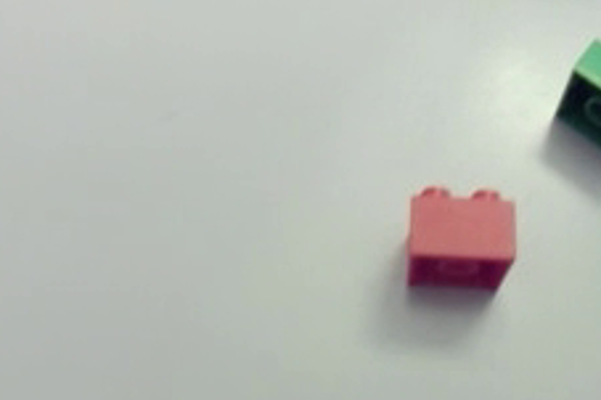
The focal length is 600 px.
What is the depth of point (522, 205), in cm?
20.2
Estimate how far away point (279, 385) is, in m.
0.20
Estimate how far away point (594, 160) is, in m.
0.20
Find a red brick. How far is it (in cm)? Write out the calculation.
Location: (467, 237)
Endpoints: (409, 236), (515, 242)
Size in pixels = √((515 − 409)² + (242 − 236)²) = 106 px
Real size ≈ 3.1 cm
Depth = focal length × real size / size in pixels = 600 × 3.1 / 106 = 17.5 cm
